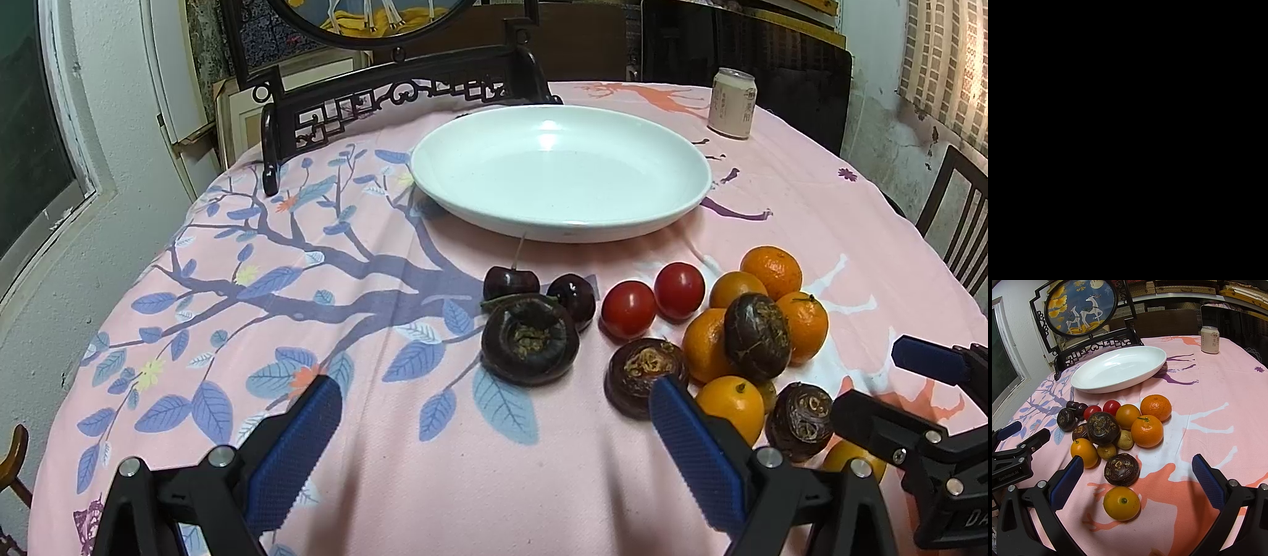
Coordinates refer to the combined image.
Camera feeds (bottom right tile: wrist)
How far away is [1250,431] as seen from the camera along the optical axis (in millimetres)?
127

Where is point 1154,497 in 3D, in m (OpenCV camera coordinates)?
(0.025, 0.084, 0.117)

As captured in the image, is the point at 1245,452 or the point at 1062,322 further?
the point at 1062,322

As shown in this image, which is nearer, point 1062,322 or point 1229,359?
point 1229,359

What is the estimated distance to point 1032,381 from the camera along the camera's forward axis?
3.438 feet

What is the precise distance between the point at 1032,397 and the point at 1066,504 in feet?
1.566

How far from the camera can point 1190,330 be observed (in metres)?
0.848

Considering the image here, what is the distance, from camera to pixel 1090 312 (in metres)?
0.373

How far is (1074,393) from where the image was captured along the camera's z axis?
320 millimetres

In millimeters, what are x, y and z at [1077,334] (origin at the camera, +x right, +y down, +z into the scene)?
(-224, -343, 424)

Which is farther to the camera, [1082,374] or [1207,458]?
[1082,374]

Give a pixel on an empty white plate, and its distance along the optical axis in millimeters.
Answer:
[1119,371], 333 millimeters

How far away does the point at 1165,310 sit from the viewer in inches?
31.75

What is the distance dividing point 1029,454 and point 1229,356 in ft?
1.689

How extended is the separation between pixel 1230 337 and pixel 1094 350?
250.7 centimetres

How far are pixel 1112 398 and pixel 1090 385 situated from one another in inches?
3.90

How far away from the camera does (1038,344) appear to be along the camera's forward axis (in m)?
0.988

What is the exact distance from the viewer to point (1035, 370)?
1045 mm

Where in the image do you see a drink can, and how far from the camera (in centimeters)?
(1210, 340), 29.4 centimeters
